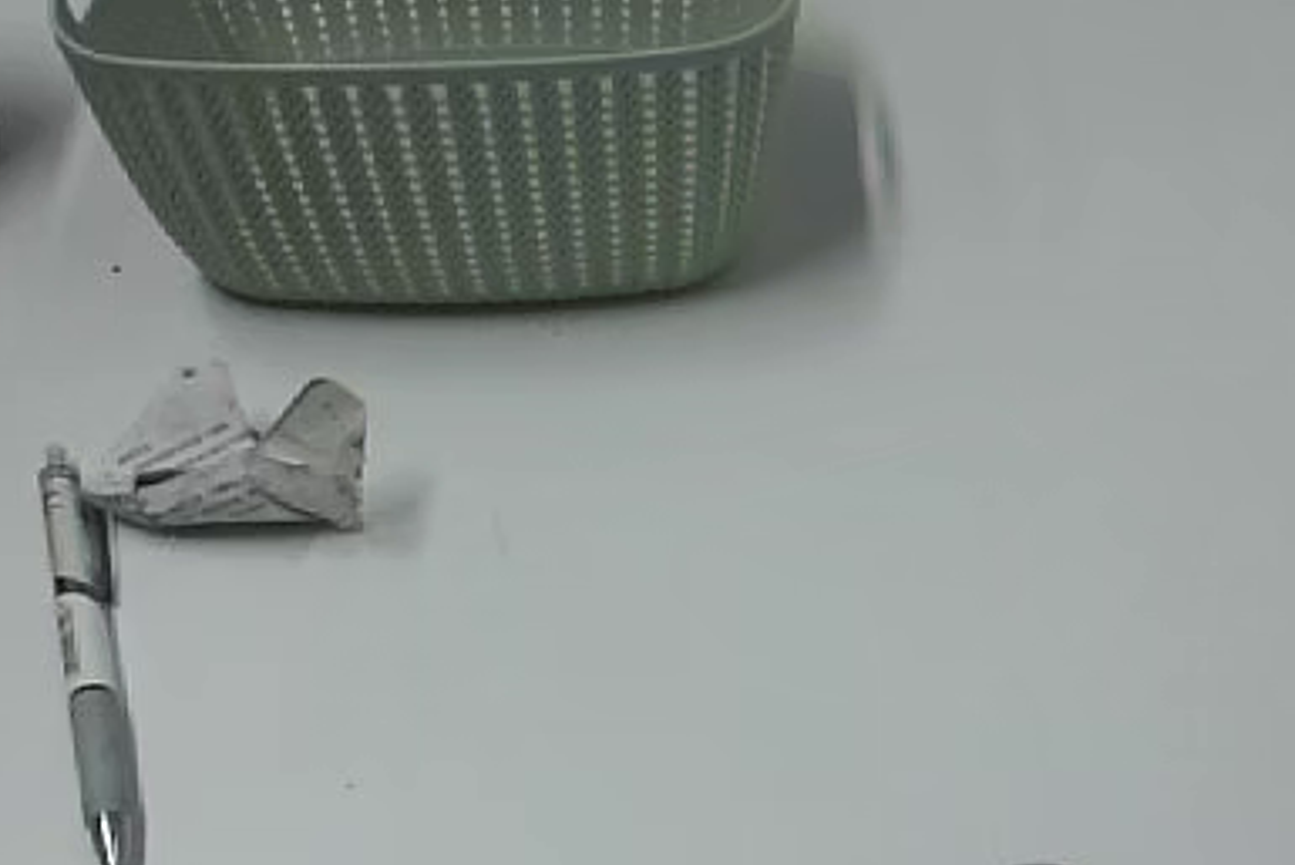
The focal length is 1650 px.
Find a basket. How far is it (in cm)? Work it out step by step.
Pixel: (354, 102)
Edges: (92, 106), (775, 106)
Span in pixels = 775 - 92 = 683 px
Actual span: about 18.4 cm
Depth = focal length * actual span / span in pixels = 1650 * 18.4 / 683 = 44.5 cm
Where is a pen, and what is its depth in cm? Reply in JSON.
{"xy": [79, 546], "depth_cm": 44.3}
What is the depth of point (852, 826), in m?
0.386
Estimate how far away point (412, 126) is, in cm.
44.0
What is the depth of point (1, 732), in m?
0.409
